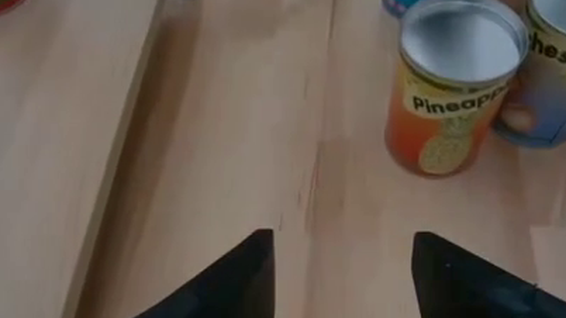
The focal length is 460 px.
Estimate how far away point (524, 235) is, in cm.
29.0
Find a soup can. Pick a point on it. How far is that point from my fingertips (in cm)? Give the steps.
Where the fingertips would meet: at (353, 257), depth ≈ 11.0 cm
Soup can: at (463, 34), depth ≈ 25.0 cm
Forward = object depth - fingertip depth = 25.0 - 11.0 = 14.0 cm
Right of the fingertips ≈ 7.4 cm
Down from the fingertips ≈ -9.8 cm
Straight-line distance = √(forward² + right² + down²) = √(14.0² + 7.4² + (-9.8)²) = 18.6 cm
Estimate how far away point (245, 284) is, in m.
0.075
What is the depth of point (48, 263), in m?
0.249
